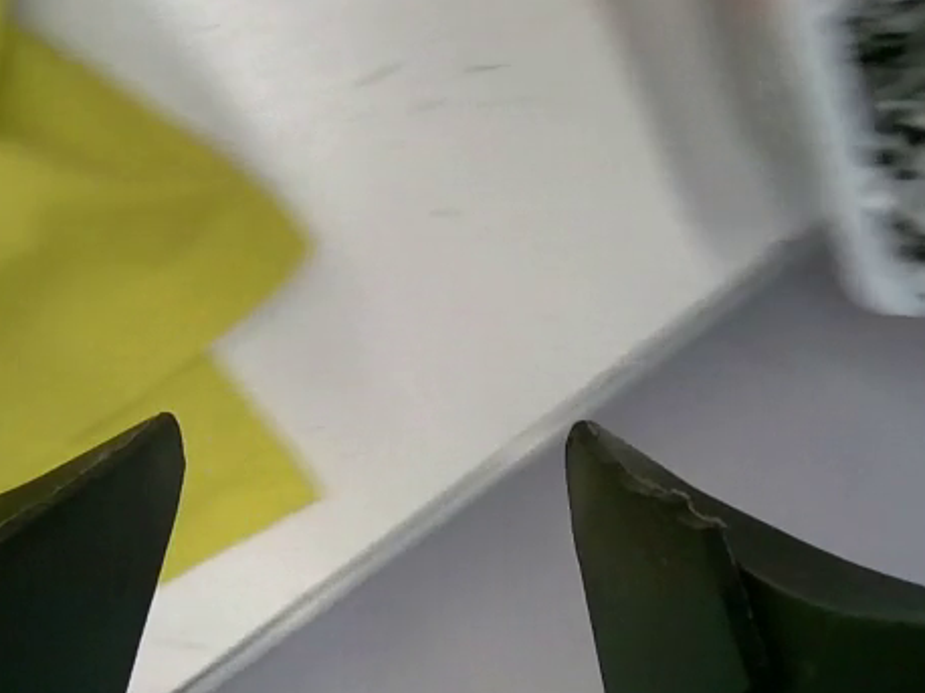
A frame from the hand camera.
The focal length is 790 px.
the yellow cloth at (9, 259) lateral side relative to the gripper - left
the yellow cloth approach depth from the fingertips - 0.13 m
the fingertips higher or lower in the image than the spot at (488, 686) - higher
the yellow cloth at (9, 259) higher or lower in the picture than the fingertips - higher
